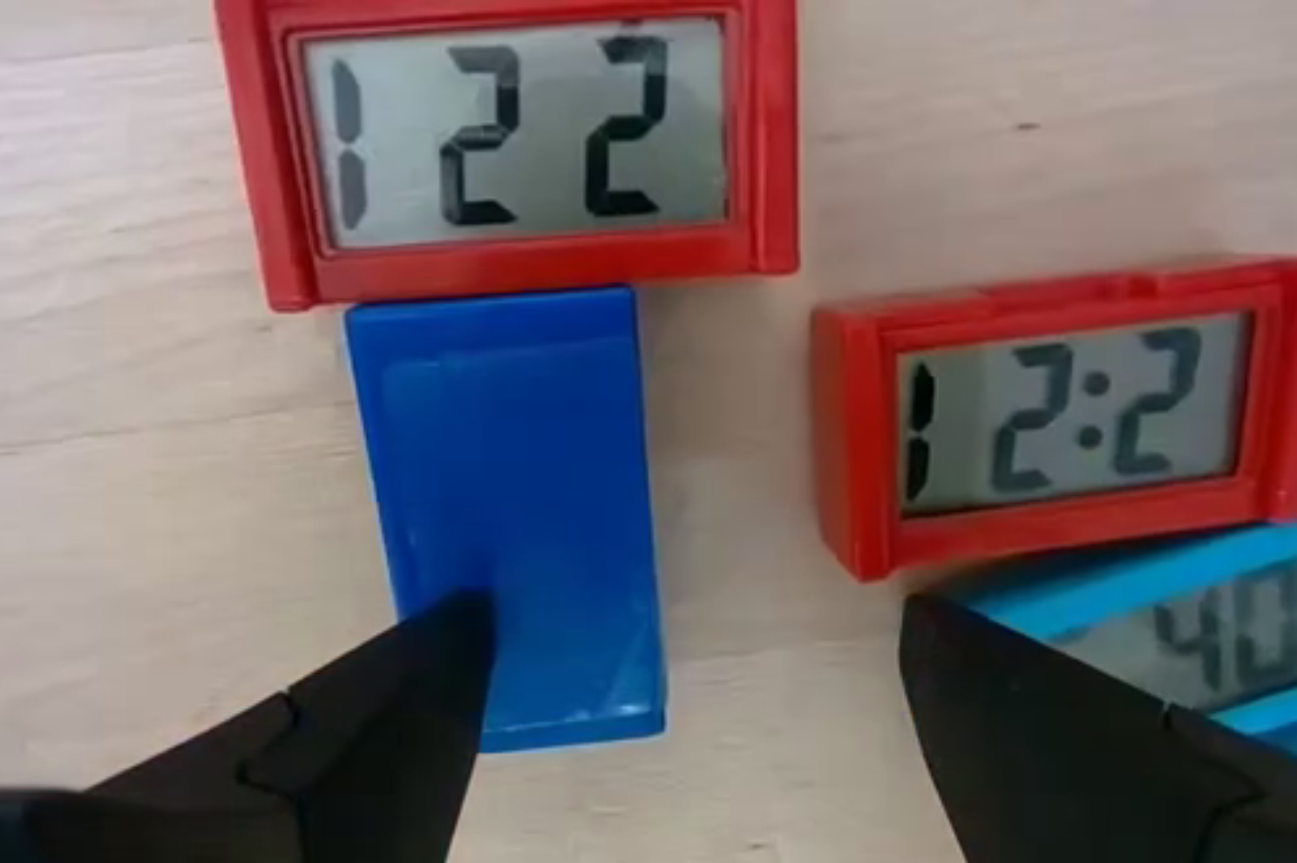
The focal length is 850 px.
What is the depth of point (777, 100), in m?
0.092
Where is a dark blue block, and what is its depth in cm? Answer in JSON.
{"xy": [503, 498], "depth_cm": 10.1}
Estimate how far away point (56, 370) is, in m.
0.111
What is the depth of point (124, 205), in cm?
10.5
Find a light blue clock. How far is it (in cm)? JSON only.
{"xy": [1196, 628], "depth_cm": 11.3}
